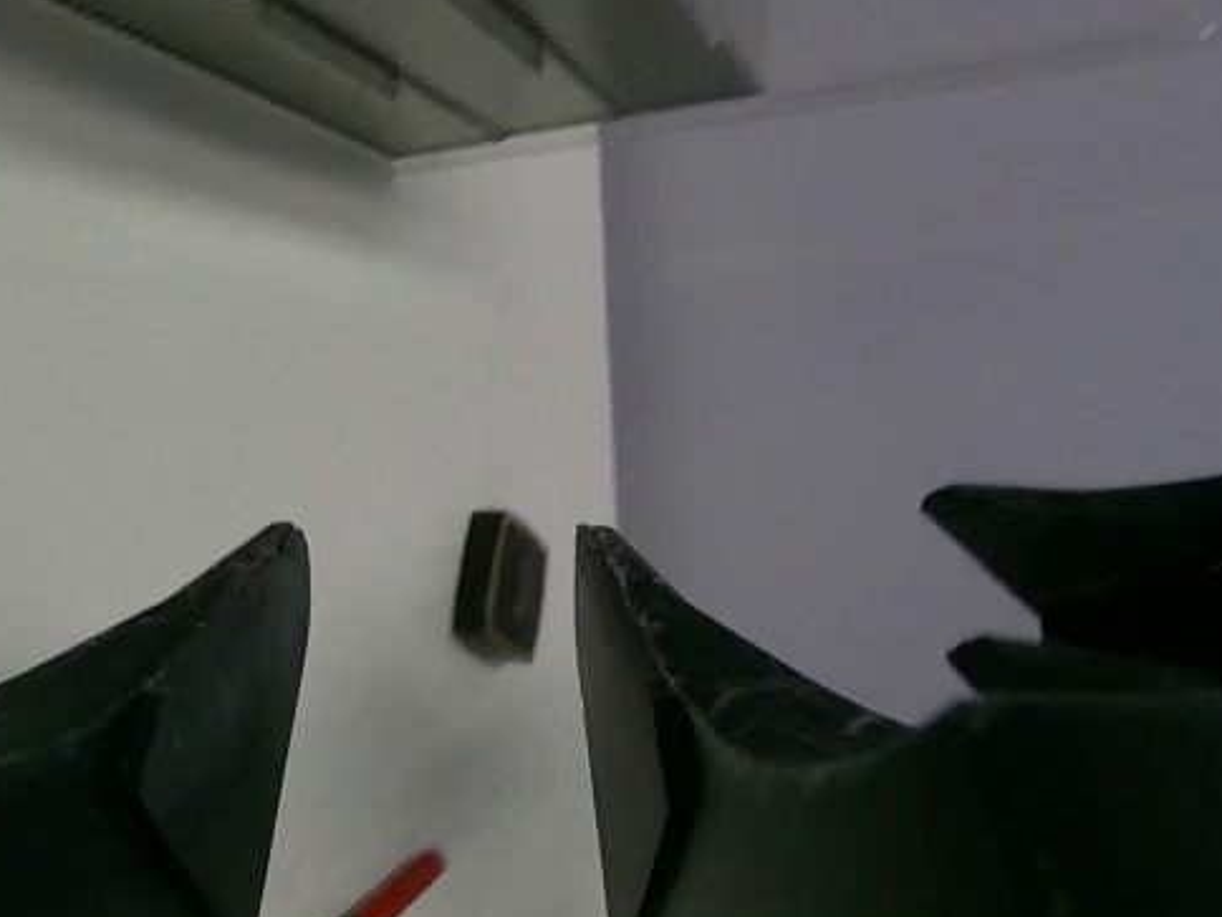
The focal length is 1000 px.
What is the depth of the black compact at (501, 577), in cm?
47.6
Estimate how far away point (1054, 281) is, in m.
0.622
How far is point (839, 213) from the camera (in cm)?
67.5
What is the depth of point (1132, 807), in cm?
3.1
